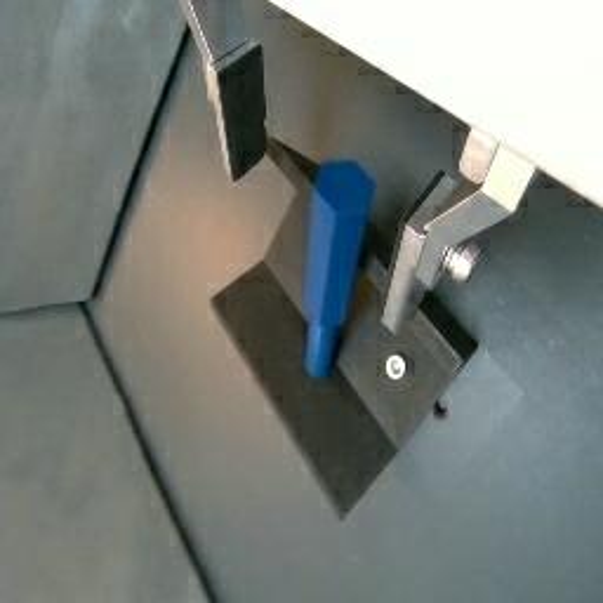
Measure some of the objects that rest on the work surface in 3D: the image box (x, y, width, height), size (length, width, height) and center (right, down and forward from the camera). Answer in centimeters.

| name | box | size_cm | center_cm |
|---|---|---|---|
| black metal block | [212, 261, 184, 255] | [11.7, 2.6, 3.6] | [0.0, 3.0, 21.3] |

